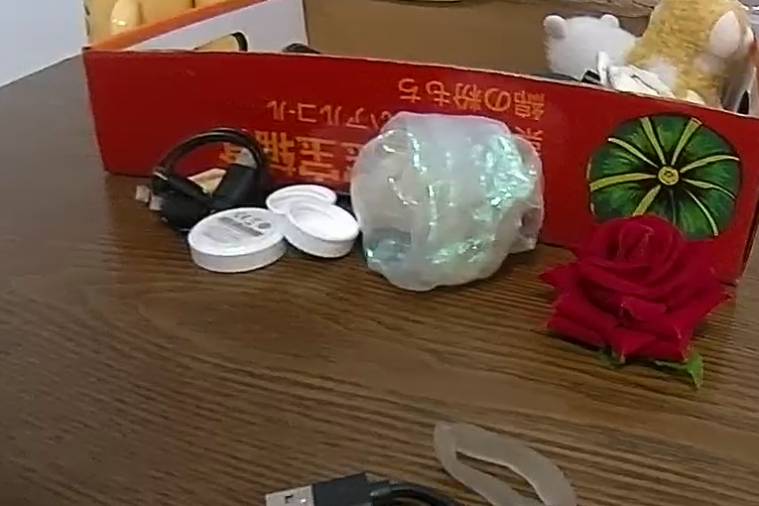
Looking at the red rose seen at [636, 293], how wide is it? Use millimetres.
47mm
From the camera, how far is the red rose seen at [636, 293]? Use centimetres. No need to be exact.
22cm
